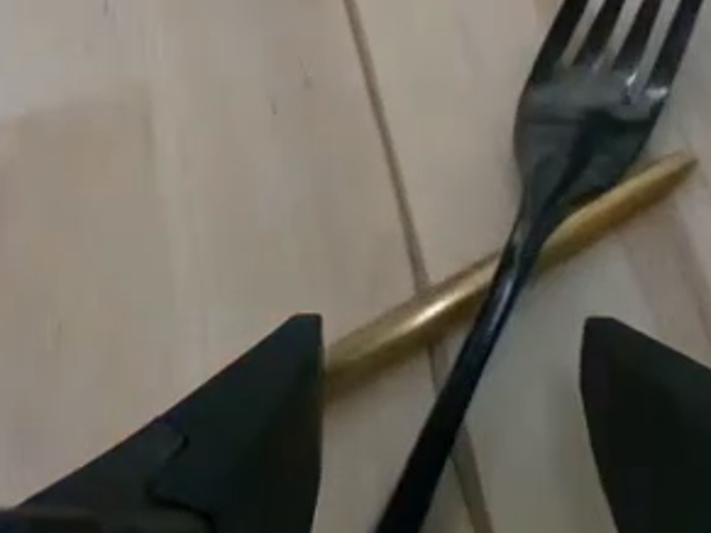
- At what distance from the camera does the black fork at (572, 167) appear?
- 131 millimeters
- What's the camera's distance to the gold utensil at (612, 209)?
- 130 millimeters
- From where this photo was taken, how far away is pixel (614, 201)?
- 130 millimeters
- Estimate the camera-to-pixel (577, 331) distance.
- 127 millimeters
